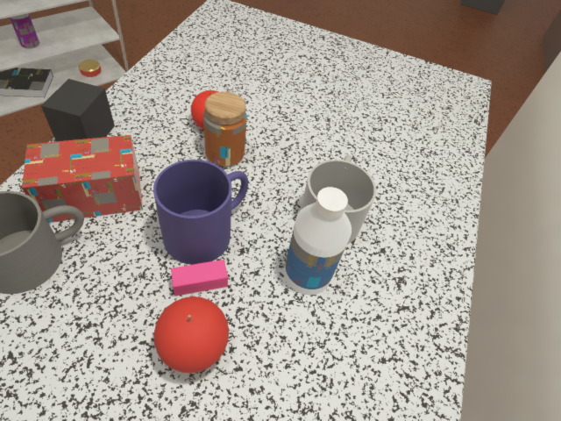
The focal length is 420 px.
[request] What's the length of the vector from the bottle at pixel x=317, y=242 to pixel x=16, y=233? Write numbers in words.
[reply] three hundred seventy-two millimetres
[request] How far is pixel x=34, y=249 to the mug at pixel x=196, y=198? Write numbers in words.
[reply] one hundred ninety-two millimetres
[request] Depth of the jar at pixel x=224, y=128 from the viewer? Write numbers in words.
[reply] five hundred fifty-nine millimetres
